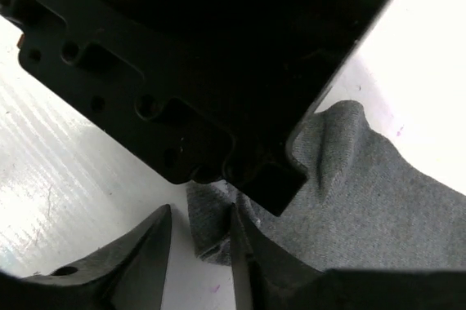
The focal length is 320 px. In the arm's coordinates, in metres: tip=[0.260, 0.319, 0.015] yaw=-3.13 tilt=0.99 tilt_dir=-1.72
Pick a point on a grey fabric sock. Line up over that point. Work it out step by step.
Grey fabric sock: pixel (366, 210)
Spot straight below the gripper: (199, 214)
Offset right in the image ~ 0.095 m
Offset up in the image ~ 0.001 m
Image right, in the arm's axes = (cos(yaw), sin(yaw)) = (cos(-3.13), sin(-3.13)) = (-1.000, -0.012)
Image up, in the arm's axes = (-sin(yaw), cos(yaw)) = (0.012, -1.000)
Move = offset right * image right + offset up * image up = 0.095 * (-1.000, -0.012) + 0.001 * (0.012, -1.000) = (-0.095, -0.002) m
New position = tip + move = (0.260, 0.319) + (-0.095, -0.002) = (0.165, 0.317) m
Length of the move = sqrt((-0.095)**2 + (-0.002)**2) = 0.095 m
Lined up before moving (within 0.02 m)? 0.095 >= 0.02, so no
